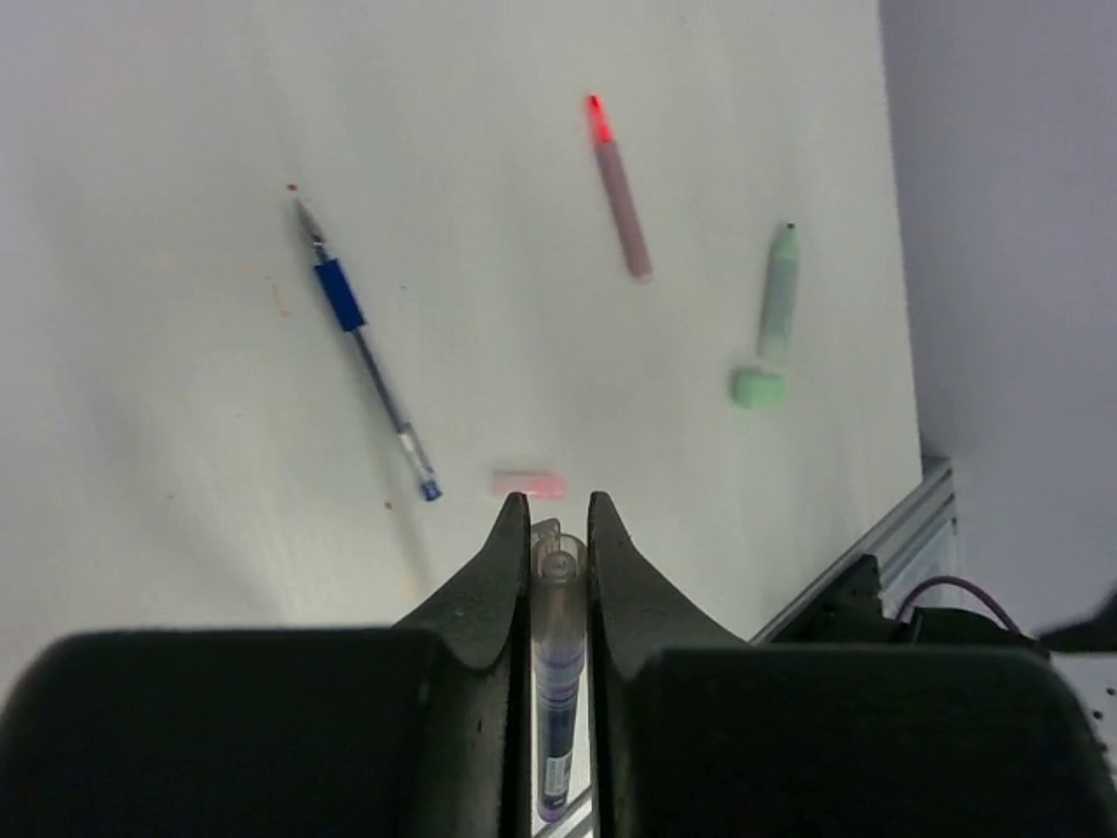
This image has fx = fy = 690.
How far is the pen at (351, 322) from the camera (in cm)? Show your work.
Real size ≈ 13.9 cm
Endpoints: (295, 198), (432, 500)
Size in pixels = √((432 − 295)² + (500 − 198)²) = 332 px
Depth = focal length × real size ÷ size in pixels = 690 × 13.9 ÷ 332 = 28.9 cm
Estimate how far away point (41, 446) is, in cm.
22.0
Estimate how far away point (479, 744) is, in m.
0.061
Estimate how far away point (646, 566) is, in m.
0.101
